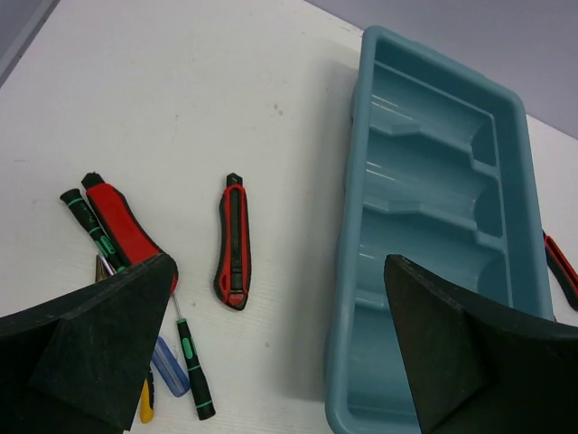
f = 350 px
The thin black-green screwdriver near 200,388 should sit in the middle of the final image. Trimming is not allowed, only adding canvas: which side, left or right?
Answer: left
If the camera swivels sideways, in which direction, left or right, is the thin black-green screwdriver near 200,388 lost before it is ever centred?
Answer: right
